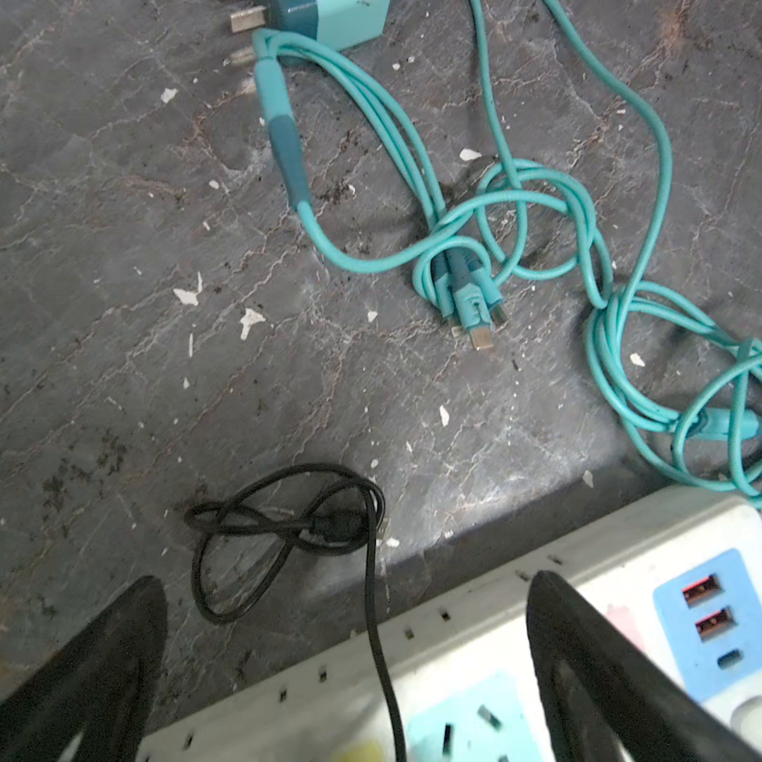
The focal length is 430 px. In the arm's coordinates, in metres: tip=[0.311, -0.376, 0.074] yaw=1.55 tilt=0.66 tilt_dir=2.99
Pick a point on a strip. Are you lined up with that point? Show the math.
Strip: pixel (457, 627)
Going straight down, the gripper lands at: (330, 550)
Gap right in the image: about 0.038 m
Gap up in the image: about -0.018 m
Image right, in the arm's axes = (cos(yaw), sin(yaw)) = (cos(1.55), sin(1.55)) = (0.021, 1.000)
Image up, in the arm's axes = (-sin(yaw), cos(yaw)) = (-1.000, 0.021)
Move = gap right * image right + gap up * image up = 0.038 * (0.021, 1.000) + (-0.018) * (-1.000, 0.021) = (0.019, 0.038) m
Goal = tip + move = (0.311, -0.376) + (0.019, 0.038) = (0.330, -0.338) m
Distance to move = sqrt(0.019^2 + 0.038^2) = 0.042 m
Lined up (within 0.02 m)? 0.042 >= 0.02, so no
